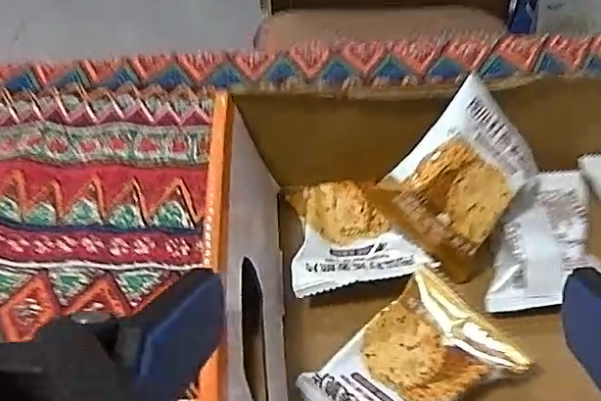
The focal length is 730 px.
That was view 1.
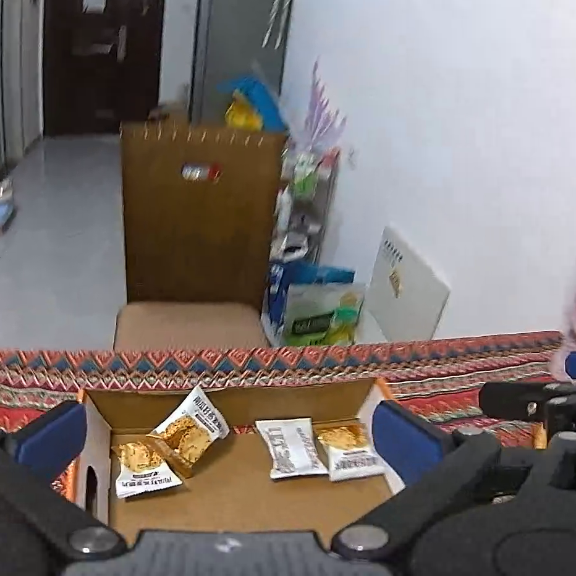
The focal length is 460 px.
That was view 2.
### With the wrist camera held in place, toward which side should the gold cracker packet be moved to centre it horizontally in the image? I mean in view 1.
left

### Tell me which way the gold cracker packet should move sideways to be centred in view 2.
right

